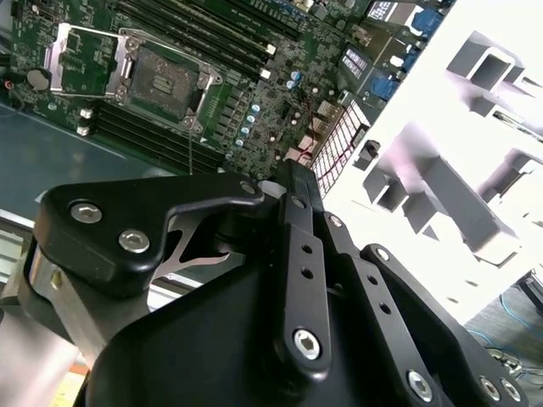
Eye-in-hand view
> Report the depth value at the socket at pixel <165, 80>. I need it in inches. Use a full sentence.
The z-distance from the camera to the socket at pixel <165, 80> is 12.9 inches.
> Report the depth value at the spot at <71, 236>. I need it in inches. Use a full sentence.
The z-distance from the camera to the spot at <71, 236> is 2.7 inches.
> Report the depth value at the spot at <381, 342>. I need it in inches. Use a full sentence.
The z-distance from the camera to the spot at <381, 342> is 2.8 inches.
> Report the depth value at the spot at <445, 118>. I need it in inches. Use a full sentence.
The z-distance from the camera to the spot at <445, 118> is 13.9 inches.
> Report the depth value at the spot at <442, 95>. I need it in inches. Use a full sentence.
The z-distance from the camera to the spot at <442, 95> is 13.4 inches.
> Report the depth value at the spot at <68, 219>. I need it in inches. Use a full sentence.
The z-distance from the camera to the spot at <68, 219> is 2.8 inches.
